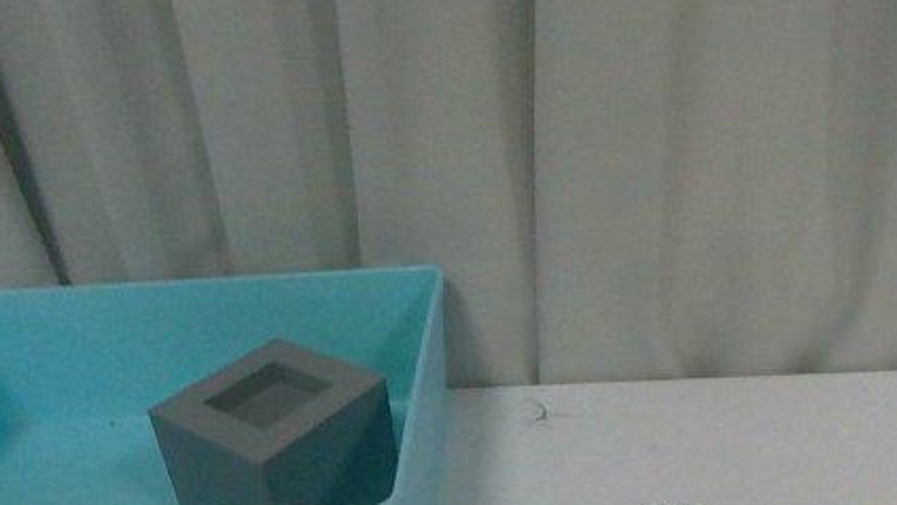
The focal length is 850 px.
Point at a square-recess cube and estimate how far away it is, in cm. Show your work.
Position in the image: (285, 431)
Edge pixels: (156, 434), (391, 418)
Size in pixels = √((391 - 156)² + (434 - 418)²) = 236 px
Real size ≈ 12.4 cm
Depth = focal length × real size / size in pixels = 850 × 12.4 / 236 = 44.7 cm
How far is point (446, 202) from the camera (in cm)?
53.2
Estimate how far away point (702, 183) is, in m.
0.530
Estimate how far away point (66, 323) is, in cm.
55.0
